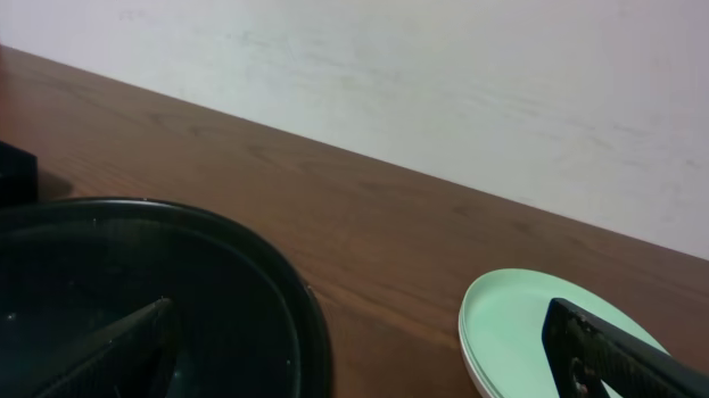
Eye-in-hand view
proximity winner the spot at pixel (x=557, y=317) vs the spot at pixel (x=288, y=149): spot at pixel (x=557, y=317)
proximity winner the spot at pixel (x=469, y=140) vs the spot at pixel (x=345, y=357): spot at pixel (x=345, y=357)
